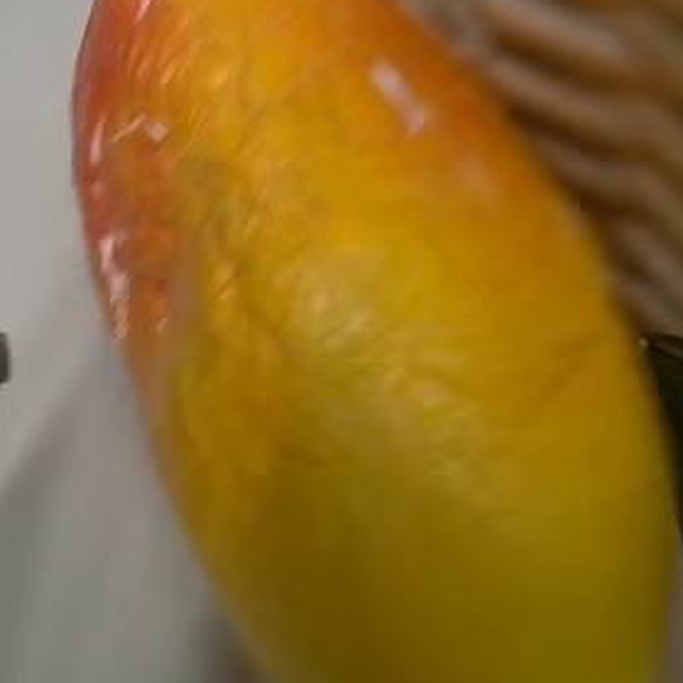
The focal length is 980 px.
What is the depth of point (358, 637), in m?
0.08
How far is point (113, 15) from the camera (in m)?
0.11
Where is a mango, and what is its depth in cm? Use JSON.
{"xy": [383, 358], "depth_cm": 7.8}
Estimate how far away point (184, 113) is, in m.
0.10
